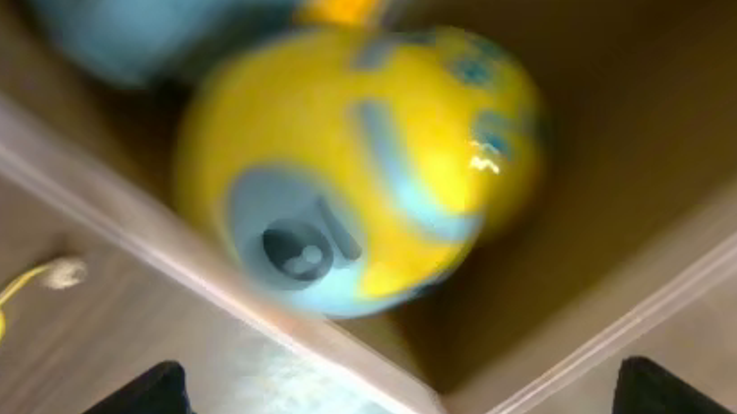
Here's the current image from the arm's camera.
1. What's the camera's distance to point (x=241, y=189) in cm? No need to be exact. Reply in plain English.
From the lens, point (x=241, y=189) is about 11 cm away.
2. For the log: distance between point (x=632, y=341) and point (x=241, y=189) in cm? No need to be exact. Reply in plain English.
As the crow flies, point (x=632, y=341) to point (x=241, y=189) is 22 cm.
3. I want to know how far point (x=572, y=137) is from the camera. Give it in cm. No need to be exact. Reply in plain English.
Looking through the camera, point (x=572, y=137) is about 18 cm away.
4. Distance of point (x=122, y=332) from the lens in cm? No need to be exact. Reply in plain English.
Relative to the camera, point (x=122, y=332) sits at a depth of 26 cm.
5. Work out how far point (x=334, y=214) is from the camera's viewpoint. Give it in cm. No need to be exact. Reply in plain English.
Point (x=334, y=214) appears at a camera distance of 11 cm.
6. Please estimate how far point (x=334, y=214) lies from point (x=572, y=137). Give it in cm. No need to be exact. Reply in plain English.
Point (x=572, y=137) lies at a distance from point (x=334, y=214) of about 11 cm.
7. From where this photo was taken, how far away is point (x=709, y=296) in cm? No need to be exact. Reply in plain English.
The distance between the lens and point (x=709, y=296) is 25 cm.
